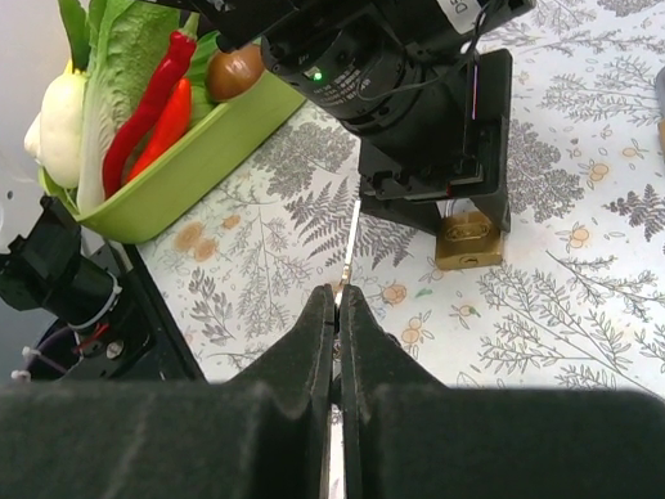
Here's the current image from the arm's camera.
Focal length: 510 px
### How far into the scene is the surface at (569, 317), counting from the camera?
31.0 cm from the camera.

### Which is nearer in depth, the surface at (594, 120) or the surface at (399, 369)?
The surface at (399, 369).

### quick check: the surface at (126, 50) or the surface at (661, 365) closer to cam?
That's the surface at (661, 365).

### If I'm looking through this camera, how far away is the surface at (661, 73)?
It's about 38.0 cm away.

